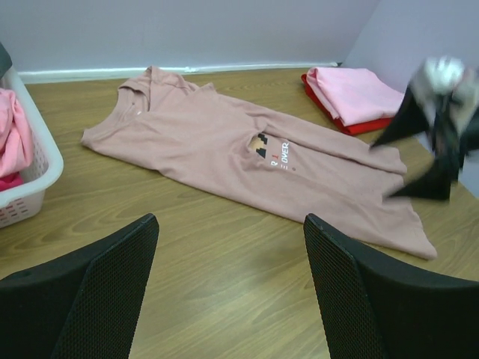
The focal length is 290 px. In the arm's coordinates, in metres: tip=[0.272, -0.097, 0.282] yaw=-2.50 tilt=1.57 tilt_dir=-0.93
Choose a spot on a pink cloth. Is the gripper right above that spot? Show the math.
Pink cloth: at (16, 134)
Spot straight below the gripper: (173, 337)
Error right in the picture ≈ -0.219 m
Error up in the picture ≈ 0.183 m
Picture right, in the arm's axes = (cos(yaw), sin(yaw)) = (cos(-2.50), sin(-2.50)) = (-0.801, -0.598)
Picture up, in the arm's axes = (-sin(yaw), cos(yaw)) = (0.598, -0.801)
Move = error right × picture right + error up × picture up = -0.219 × (-0.801, -0.598) + 0.183 × (0.598, -0.801) = (0.285, -0.016) m
New position = tip + move = (0.272, -0.097) + (0.285, -0.016) = (0.557, -0.113) m
Distance to move = √(0.285² + (-0.016)²) = 0.285 m
Lined up (within 0.02 m)? 0.285 ≥ 0.02, so no
